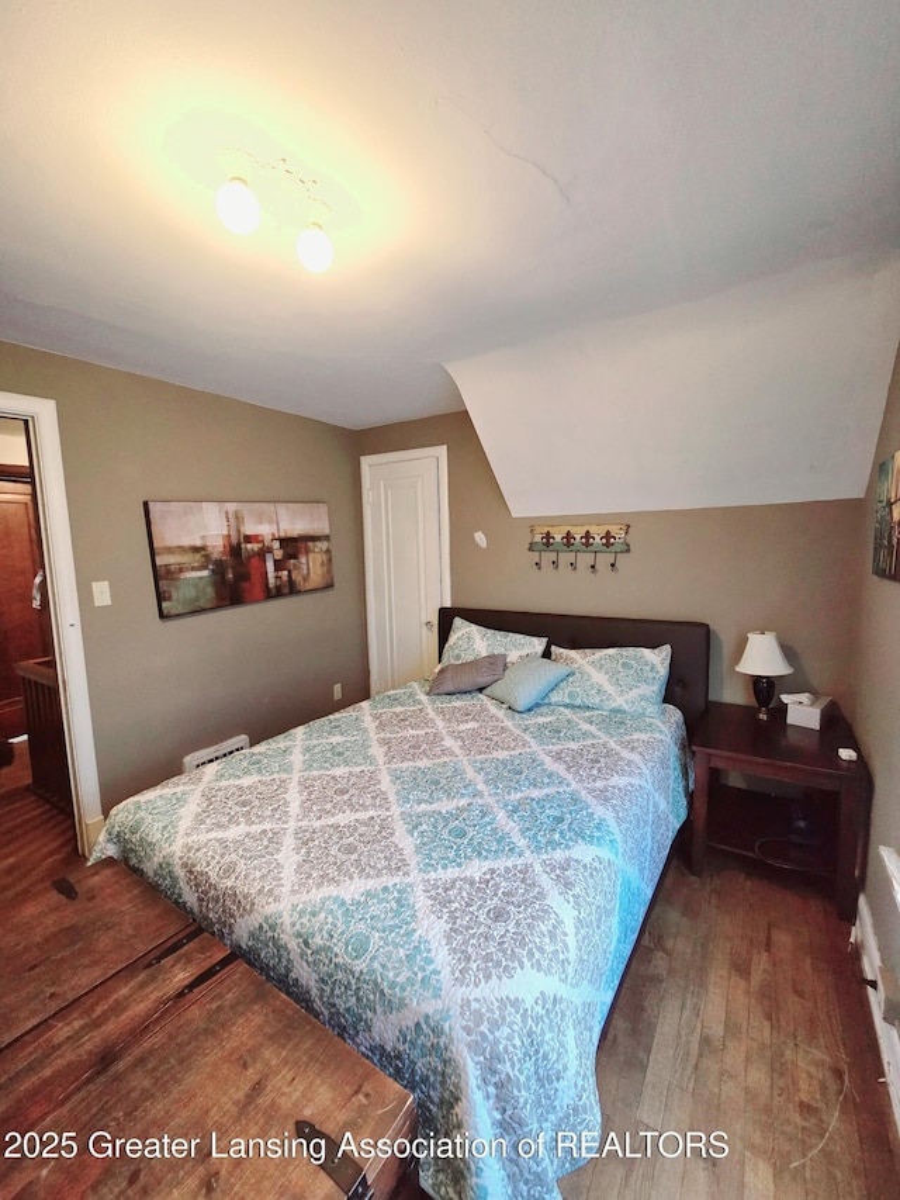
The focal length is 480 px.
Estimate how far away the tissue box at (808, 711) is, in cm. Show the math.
Edges: (787, 705), (830, 705)
Physical size: about 19.7 cm
Size in pixels = 830 - 787 = 43 px
Distance from the camera = focal length * physical size / size in pixels = 480 * 19.7 / 43 = 219.9 cm
